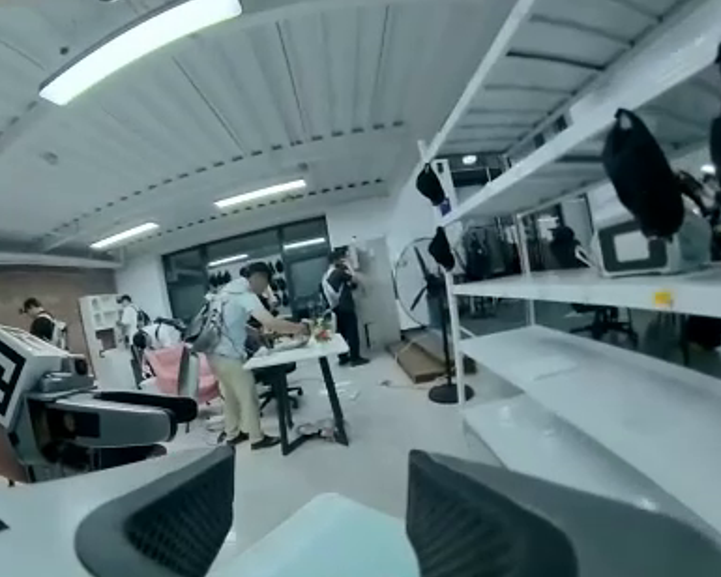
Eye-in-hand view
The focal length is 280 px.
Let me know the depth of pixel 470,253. Around 510 centimeters.
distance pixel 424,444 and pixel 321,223 412 centimeters or so.
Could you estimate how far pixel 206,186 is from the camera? Looks like 305 centimeters.
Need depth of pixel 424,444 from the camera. Roughly 175 centimeters.
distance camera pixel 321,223 503 centimeters, roughly.
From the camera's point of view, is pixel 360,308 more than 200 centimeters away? yes
